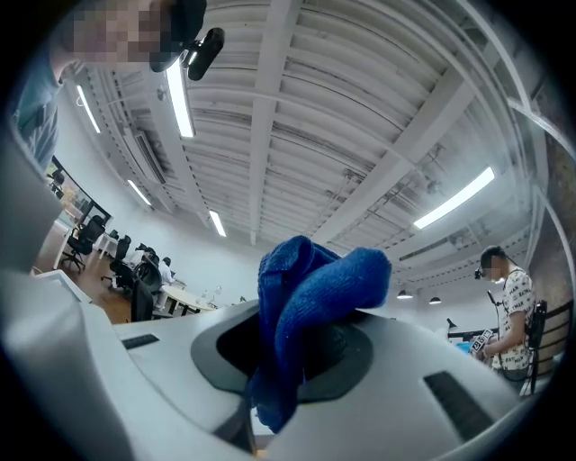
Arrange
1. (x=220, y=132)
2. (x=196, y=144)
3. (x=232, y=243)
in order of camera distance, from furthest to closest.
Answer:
1. (x=232, y=243)
2. (x=196, y=144)
3. (x=220, y=132)

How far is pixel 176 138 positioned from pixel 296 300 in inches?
117.59

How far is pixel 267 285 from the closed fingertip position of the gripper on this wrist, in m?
0.036

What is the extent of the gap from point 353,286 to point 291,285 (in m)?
0.037

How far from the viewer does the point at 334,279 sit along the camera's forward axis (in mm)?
69

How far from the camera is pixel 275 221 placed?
315.0 cm

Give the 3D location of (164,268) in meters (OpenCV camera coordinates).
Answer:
(-2.491, 0.801, 2.152)

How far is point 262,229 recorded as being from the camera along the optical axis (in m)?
3.635

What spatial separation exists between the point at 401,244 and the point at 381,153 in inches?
83.07

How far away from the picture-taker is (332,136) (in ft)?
4.427

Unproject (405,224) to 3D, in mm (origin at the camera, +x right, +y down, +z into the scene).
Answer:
(2214, -88, 2073)

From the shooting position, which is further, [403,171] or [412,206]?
[412,206]

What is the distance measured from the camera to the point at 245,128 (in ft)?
4.969

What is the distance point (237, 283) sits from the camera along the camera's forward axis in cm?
331.4

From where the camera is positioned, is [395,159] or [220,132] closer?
[395,159]

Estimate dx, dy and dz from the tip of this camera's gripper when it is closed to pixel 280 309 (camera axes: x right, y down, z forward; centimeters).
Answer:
(0.3, -0.5, -3.1)

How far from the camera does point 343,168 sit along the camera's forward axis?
165.9 centimetres

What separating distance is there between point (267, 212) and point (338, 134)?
2.027 metres

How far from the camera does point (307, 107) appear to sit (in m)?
0.921

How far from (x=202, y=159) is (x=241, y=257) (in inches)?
101.81

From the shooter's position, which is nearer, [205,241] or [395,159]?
[395,159]

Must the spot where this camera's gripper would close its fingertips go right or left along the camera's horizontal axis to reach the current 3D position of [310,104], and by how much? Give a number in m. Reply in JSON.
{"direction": "right", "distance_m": 0.200}

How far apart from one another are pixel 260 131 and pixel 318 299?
66.69 inches

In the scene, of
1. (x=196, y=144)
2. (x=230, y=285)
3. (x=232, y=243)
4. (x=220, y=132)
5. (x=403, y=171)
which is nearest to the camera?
(x=403, y=171)

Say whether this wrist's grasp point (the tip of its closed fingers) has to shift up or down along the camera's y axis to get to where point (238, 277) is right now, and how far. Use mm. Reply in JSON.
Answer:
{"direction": "down", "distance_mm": 1230}

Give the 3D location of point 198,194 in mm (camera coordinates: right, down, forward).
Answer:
(-2198, -878, 2982)

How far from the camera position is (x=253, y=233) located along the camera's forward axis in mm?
3463
